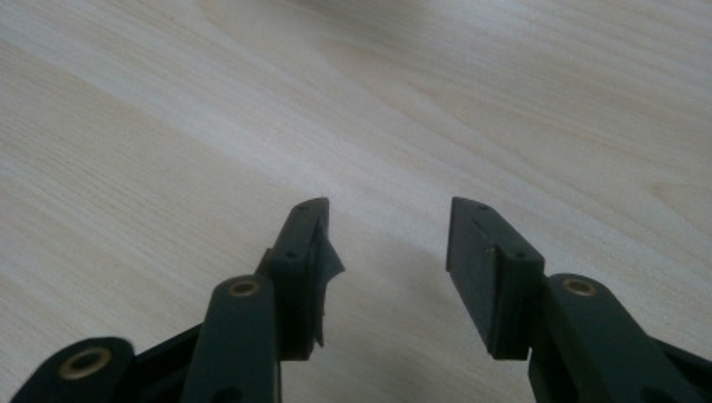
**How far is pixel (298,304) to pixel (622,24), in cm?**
18.7 centimeters

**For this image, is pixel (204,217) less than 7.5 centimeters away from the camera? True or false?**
false

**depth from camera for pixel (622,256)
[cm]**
13.4 centimeters

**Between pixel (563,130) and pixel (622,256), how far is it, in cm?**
5.3 centimeters

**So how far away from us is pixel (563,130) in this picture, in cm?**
14.9 centimeters

